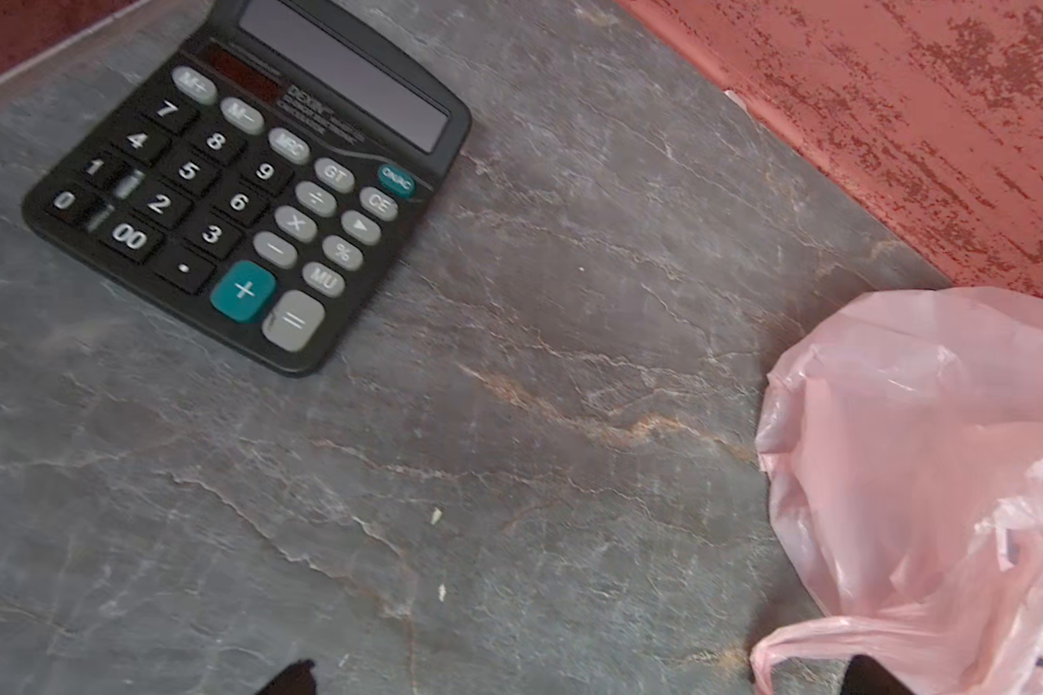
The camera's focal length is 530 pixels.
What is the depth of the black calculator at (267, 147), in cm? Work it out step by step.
Physical size ≈ 14.7 cm
Opposite edges: (157, 304), (358, 20)
Size in pixels = √((358 - 157)² + (304 - 20)²) = 348 px
Depth = focal length × physical size / size in pixels = 530 × 14.7 / 348 = 22.4 cm
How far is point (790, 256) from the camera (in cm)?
37.3
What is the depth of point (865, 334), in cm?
28.2
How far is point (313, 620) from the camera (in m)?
0.198
